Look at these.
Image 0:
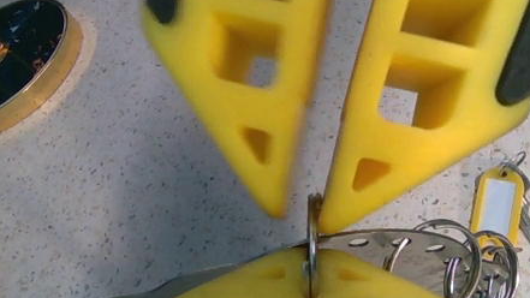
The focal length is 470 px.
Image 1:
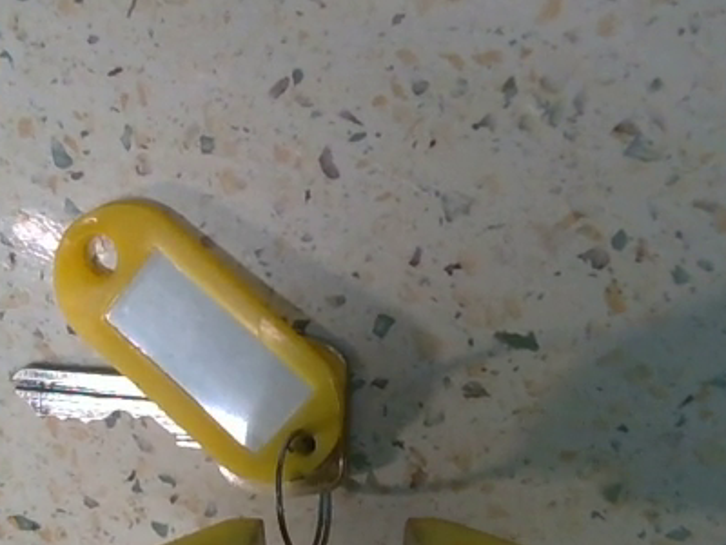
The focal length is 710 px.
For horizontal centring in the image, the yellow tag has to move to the right.
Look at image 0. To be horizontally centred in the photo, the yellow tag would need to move left.
